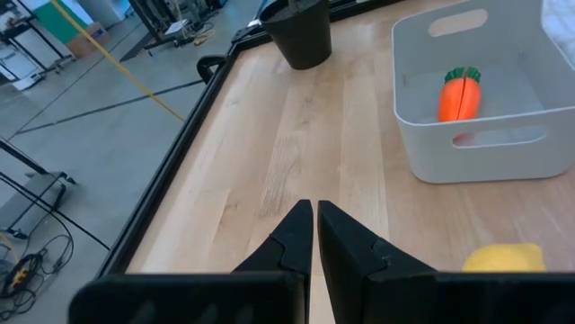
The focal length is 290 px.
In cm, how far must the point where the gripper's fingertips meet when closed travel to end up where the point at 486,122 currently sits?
16.1

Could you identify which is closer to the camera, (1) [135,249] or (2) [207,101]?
(1) [135,249]

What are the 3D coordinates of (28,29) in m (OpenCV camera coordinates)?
(-4.297, -2.226, 4.743)

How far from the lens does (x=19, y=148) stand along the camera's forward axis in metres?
3.55

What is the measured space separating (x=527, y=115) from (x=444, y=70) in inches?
7.91

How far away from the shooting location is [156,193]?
410mm

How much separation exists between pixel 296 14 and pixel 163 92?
2.95 m

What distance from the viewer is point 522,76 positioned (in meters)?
0.31

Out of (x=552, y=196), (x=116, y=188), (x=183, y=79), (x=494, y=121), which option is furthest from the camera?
(x=183, y=79)

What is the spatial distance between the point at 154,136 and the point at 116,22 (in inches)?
165.45

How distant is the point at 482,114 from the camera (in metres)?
0.30

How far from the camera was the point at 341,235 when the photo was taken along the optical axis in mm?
76

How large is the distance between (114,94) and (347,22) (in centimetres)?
382.9

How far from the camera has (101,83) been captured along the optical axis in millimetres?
4097

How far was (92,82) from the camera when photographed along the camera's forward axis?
170.48 inches

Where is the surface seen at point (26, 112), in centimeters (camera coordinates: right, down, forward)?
(-409.7, -80.7, 447.9)

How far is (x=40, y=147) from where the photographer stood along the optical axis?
3.31 metres

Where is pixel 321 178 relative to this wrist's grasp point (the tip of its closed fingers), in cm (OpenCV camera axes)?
(2.5, -0.4, 21.9)

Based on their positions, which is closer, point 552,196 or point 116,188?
point 552,196

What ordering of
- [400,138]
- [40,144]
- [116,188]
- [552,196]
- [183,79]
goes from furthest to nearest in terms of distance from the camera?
[40,144], [183,79], [116,188], [400,138], [552,196]

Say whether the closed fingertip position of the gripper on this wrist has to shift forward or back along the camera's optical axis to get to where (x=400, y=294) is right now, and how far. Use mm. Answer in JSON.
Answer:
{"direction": "back", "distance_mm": 63}

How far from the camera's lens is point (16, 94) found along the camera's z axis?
212.18 inches

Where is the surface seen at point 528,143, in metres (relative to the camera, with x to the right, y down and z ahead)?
(0.173, -0.015, 0.208)

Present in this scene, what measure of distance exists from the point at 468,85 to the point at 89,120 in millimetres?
3922

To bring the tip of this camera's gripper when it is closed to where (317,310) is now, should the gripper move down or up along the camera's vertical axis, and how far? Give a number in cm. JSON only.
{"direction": "down", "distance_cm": 9.4}

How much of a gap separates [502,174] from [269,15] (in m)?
0.44

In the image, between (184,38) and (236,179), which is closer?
(236,179)
